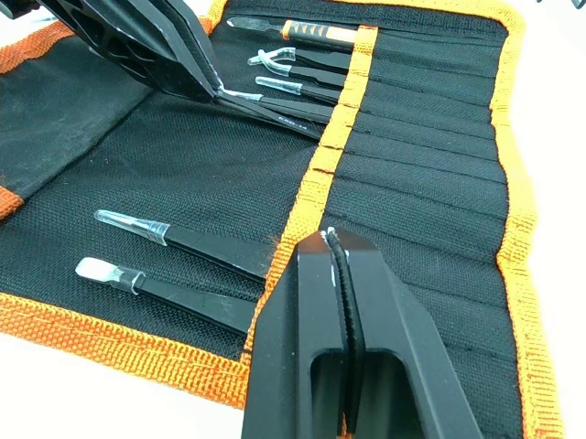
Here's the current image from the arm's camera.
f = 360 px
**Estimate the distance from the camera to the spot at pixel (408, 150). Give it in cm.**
About 13.6 centimetres.

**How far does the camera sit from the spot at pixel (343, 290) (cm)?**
About 6.8 centimetres.

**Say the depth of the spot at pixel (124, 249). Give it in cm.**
About 11.0 centimetres.

